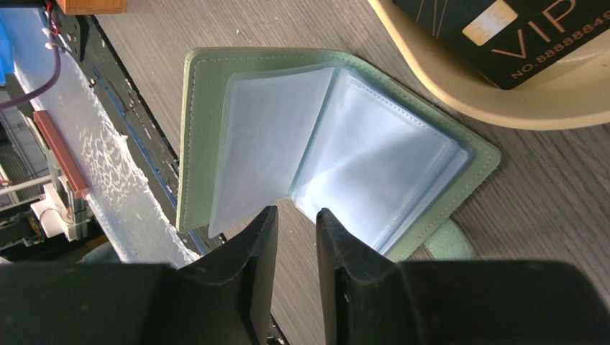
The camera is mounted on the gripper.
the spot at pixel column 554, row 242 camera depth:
12.2 centimetres
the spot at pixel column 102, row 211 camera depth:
68.2 centimetres
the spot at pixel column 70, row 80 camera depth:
47.4 centimetres
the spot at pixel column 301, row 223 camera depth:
22.7 centimetres
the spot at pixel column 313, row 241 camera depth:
22.6 centimetres
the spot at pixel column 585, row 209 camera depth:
11.1 centimetres
